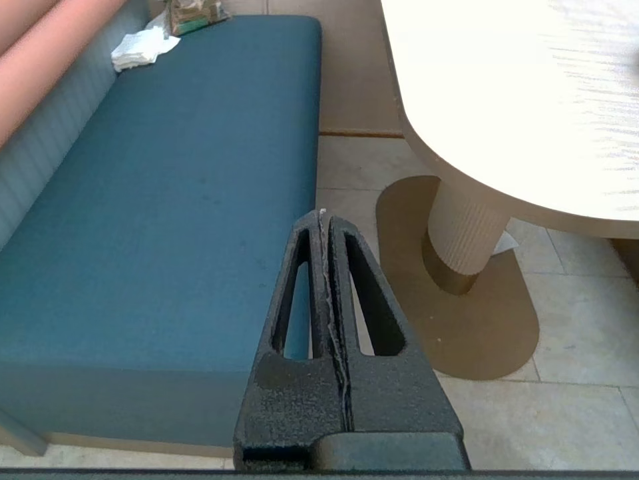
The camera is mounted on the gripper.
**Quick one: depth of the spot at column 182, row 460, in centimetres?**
88.9 centimetres

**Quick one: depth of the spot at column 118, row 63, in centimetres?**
112.4 centimetres

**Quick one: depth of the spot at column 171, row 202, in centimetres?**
77.1 centimetres

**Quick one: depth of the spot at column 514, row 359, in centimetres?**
107.8 centimetres

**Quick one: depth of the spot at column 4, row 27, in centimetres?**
62.9 centimetres

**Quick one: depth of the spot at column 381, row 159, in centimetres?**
163.7 centimetres

